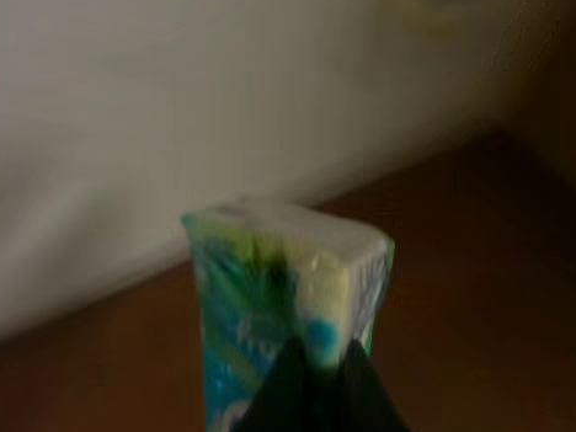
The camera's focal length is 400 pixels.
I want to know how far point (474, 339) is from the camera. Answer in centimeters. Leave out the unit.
32.1
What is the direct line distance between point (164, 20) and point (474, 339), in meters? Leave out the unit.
0.318
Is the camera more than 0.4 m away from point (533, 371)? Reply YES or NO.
NO
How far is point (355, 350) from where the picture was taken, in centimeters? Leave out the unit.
8.3
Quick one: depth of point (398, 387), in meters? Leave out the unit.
0.299
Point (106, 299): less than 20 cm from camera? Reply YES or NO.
NO
